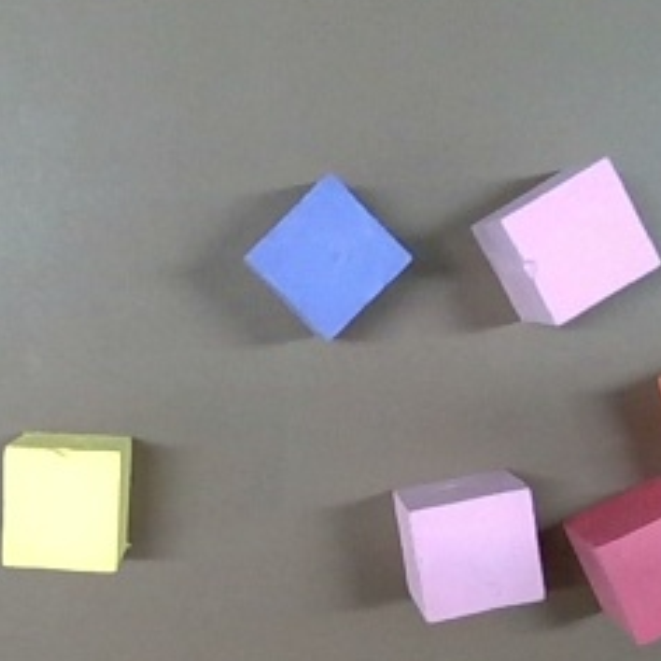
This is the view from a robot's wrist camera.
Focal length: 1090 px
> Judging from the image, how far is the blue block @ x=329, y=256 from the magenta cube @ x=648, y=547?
22cm
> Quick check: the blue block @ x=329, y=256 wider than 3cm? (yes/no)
Yes
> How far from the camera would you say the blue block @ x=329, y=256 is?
53cm
